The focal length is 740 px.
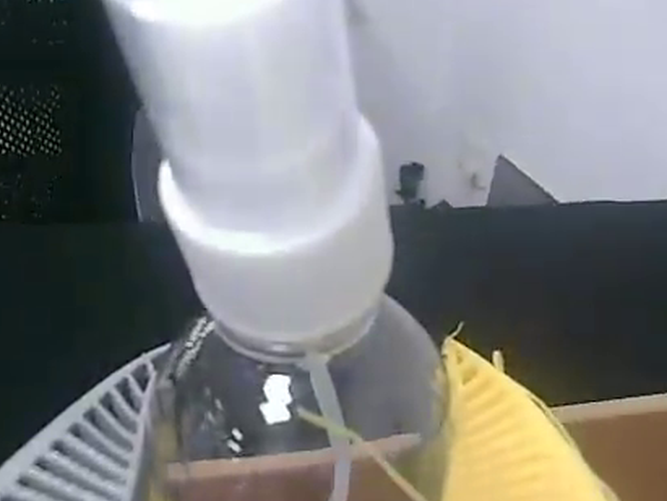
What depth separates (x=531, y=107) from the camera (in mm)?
1273

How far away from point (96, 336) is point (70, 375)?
0.023 meters

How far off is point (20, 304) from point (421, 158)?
1.493 metres

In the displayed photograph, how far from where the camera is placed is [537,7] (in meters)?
1.205

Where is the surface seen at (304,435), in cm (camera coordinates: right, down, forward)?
(-0.4, 2.4, 9.6)

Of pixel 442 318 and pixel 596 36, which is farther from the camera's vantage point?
pixel 596 36

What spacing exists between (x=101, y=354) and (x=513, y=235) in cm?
22.9

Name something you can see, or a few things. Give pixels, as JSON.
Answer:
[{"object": "bottle", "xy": [276, 359]}]

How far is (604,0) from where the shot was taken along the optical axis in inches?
40.88

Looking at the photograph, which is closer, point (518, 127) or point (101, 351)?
point (101, 351)

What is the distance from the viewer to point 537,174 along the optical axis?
1280mm

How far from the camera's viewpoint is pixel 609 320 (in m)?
0.348

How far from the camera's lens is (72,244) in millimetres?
332

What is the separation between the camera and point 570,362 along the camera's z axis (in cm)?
31.7

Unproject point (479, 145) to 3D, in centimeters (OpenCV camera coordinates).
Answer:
(29.2, -21.2, 149.3)

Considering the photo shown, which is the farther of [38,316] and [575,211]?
[575,211]

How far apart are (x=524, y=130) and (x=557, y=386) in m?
1.064

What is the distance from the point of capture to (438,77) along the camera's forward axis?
1.610m
